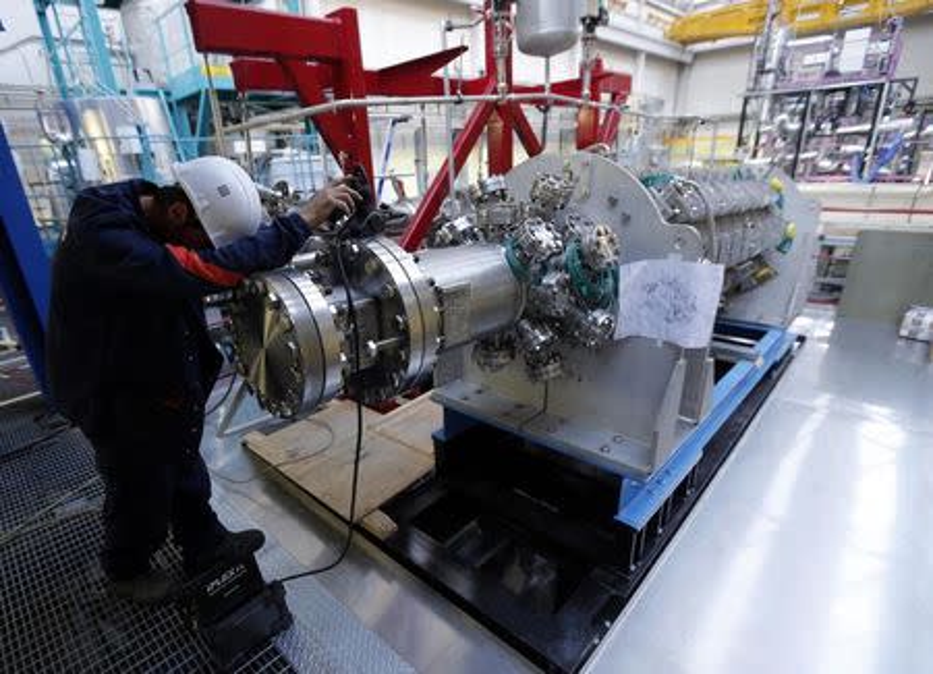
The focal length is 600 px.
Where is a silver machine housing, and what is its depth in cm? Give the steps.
Location: (535, 305)
Opposite edges: (237, 351), (809, 260)
Size in pixels = sqrt((809 - 237)^2 + (351 - 260)^2) = 579 px
Real size ≈ 234.4 cm
Distance = focal length * real size / size in pixels = 600 * 234.4 / 579 = 242.9 cm
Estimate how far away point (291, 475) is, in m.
3.172
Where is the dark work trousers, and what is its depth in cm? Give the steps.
Location: (152, 486)
Opposite edges: (144, 399), (148, 569)
Size in pixels = sqrt((148 - 144)^2 + (569 - 399)^2) = 170 px
Real size ≈ 65.0 cm
Distance = focal length * real size / size in pixels = 600 * 65.0 / 170 = 229.4 cm
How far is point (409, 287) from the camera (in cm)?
185.4
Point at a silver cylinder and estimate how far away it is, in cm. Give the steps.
Location: (473, 291)
Opposite edges: (448, 249), (496, 330)
Size in pixels = sqrt((496 - 448)^2 + (330 - 249)^2) = 94 px
Real size ≈ 34.7 cm
Distance = focal length * real size / size in pixels = 600 * 34.7 / 94 = 221.5 cm
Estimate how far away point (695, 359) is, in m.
2.502
